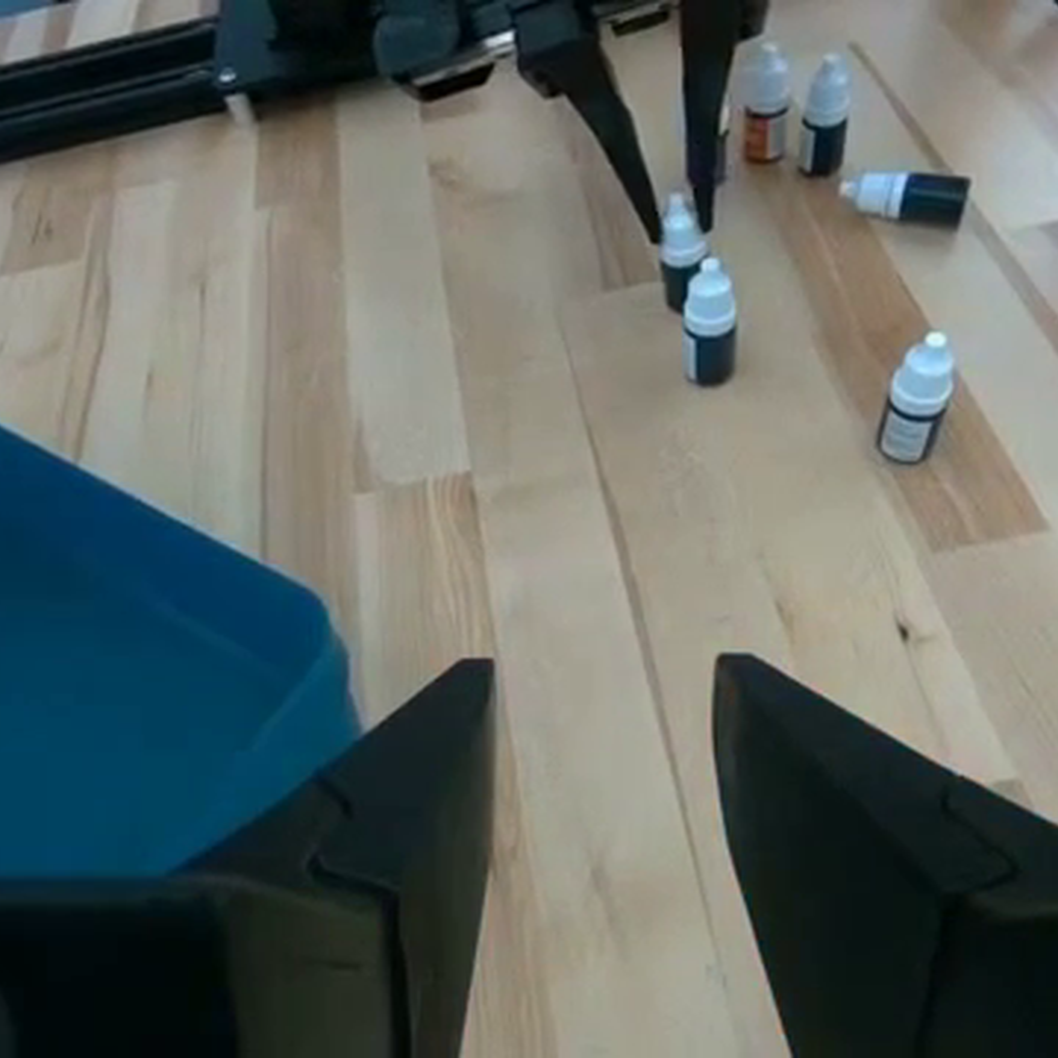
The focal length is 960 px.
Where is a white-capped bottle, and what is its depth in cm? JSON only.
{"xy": [709, 318], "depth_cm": 32.8}
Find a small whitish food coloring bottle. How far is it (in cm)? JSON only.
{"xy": [924, 377], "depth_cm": 29.0}
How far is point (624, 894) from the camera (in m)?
0.252
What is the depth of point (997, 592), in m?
0.287
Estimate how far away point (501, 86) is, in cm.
49.7
